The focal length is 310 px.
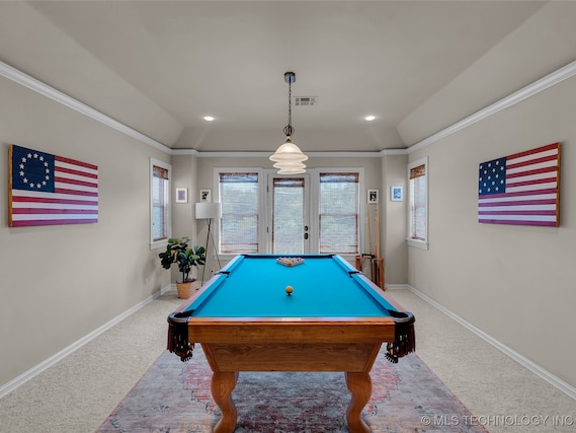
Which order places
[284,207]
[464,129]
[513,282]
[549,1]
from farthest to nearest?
[284,207], [464,129], [513,282], [549,1]

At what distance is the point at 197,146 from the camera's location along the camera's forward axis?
5404mm

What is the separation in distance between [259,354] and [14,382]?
7.03 feet

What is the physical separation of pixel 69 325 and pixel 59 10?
2.69 m

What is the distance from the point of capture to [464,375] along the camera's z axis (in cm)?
259

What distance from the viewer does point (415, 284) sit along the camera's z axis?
5166 mm

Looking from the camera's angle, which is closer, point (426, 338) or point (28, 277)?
point (28, 277)

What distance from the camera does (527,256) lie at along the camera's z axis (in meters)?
2.81

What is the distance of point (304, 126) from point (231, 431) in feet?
13.5

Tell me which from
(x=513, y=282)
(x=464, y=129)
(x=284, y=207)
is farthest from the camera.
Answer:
(x=284, y=207)

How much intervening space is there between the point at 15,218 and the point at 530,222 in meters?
4.29

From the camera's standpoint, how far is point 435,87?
3.46 meters

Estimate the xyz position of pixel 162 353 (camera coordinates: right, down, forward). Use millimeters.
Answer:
(-1225, 1331, 2966)

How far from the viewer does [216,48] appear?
2614 mm

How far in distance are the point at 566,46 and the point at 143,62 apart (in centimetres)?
341

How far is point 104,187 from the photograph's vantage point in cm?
357

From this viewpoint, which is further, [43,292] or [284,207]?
[284,207]

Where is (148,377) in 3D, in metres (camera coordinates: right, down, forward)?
(-1.16, 1.34, 2.53)

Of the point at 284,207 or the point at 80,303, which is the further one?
the point at 284,207

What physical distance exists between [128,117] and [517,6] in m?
3.93

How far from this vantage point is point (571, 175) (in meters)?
2.38

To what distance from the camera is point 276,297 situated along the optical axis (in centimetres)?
203

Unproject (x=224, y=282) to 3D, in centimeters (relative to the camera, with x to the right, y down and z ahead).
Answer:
(-51, 53, 245)
